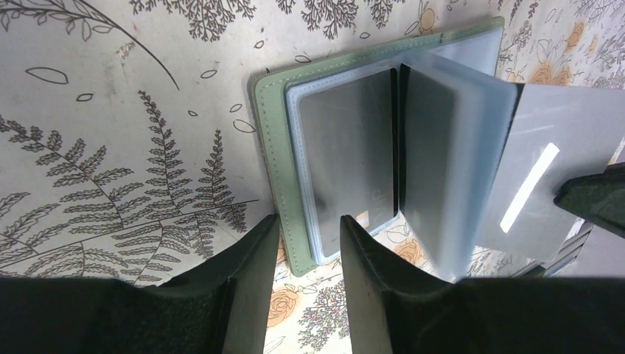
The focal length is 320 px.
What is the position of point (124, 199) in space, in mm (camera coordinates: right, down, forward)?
(-66, 7, 109)

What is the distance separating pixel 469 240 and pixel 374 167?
0.178ft

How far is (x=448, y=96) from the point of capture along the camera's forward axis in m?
0.117

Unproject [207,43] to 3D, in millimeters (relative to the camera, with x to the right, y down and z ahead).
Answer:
(-35, -46, 105)

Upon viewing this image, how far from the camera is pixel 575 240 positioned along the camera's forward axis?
1.820ft

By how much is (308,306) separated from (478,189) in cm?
12.2

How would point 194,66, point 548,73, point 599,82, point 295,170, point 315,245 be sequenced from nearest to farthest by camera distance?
point 194,66
point 295,170
point 315,245
point 548,73
point 599,82

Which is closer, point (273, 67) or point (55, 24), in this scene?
point (55, 24)

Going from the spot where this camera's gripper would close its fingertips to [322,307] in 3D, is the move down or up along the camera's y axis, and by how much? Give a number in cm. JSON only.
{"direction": "down", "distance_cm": 6.2}

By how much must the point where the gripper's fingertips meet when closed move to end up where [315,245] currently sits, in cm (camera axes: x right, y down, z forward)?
(0.3, 1.4, 1.0)

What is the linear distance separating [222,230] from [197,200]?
0.062 feet

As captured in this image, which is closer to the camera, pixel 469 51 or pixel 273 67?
pixel 273 67

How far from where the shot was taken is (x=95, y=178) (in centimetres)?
10.2

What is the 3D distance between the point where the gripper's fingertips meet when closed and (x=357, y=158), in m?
0.037

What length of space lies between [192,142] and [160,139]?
11 millimetres

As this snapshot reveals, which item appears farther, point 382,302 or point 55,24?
point 55,24

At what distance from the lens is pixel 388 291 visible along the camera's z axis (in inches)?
2.40

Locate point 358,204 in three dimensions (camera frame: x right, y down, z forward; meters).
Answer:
(0.023, 0.013, 0.164)

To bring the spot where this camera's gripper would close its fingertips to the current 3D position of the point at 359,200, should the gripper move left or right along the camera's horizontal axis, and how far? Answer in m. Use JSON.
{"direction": "right", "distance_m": 0.025}

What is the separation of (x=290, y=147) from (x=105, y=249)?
78mm

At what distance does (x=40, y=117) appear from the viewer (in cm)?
8.8

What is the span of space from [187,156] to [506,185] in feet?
0.436

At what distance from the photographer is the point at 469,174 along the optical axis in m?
0.122

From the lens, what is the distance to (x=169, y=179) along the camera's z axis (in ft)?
0.380

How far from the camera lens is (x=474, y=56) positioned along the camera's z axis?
175mm

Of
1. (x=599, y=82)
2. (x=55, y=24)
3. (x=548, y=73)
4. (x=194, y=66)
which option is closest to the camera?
(x=55, y=24)

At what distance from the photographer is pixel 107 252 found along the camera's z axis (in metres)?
0.114
